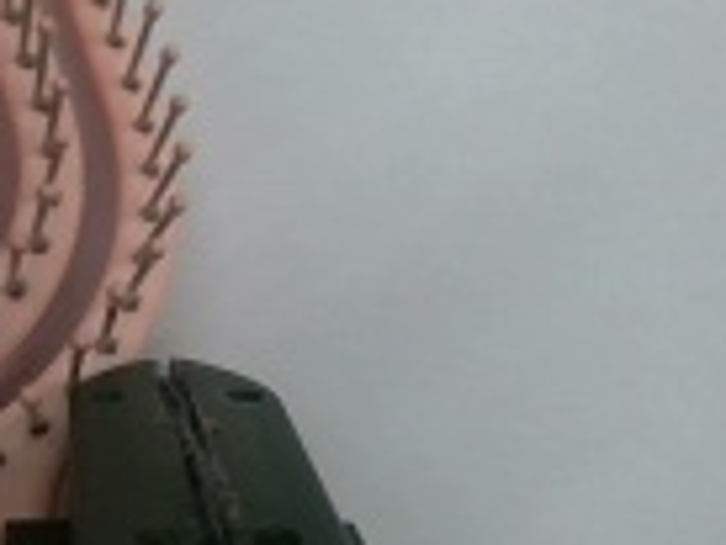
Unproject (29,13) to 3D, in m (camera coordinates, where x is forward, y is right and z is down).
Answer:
(0.101, -0.029, -0.023)

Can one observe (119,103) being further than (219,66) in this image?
No

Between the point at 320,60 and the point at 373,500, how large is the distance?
0.163 ft

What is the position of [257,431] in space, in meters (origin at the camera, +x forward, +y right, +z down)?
(0.091, -0.008, 0.013)

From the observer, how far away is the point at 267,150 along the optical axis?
0.434 ft

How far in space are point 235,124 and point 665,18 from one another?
0.169 feet

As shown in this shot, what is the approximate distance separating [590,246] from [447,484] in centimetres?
3.2

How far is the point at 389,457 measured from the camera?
129mm

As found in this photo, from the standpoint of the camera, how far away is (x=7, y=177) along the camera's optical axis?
0.331 feet

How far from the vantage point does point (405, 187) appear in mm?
136

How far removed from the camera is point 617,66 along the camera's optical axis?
5.72 inches

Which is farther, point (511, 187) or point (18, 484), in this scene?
point (511, 187)

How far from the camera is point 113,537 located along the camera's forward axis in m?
0.075

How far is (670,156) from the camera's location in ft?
0.475

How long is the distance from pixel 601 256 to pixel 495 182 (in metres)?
0.014

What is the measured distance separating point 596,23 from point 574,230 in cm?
2.4

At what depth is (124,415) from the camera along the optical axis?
0.301 feet

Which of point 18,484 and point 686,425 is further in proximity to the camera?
point 686,425

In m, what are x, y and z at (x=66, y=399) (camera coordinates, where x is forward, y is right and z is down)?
(0.098, -0.026, 0.011)

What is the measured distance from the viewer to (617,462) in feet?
0.447
